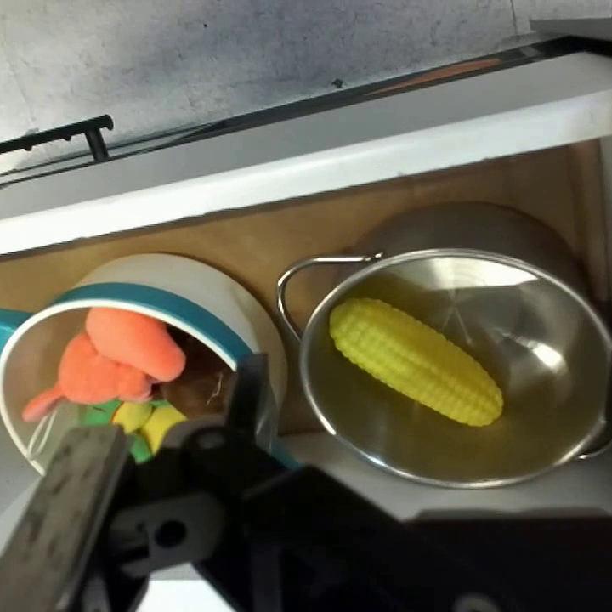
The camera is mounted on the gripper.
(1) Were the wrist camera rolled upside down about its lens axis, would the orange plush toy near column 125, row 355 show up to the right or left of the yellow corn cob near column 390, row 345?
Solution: right
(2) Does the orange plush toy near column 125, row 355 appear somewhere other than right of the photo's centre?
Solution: yes
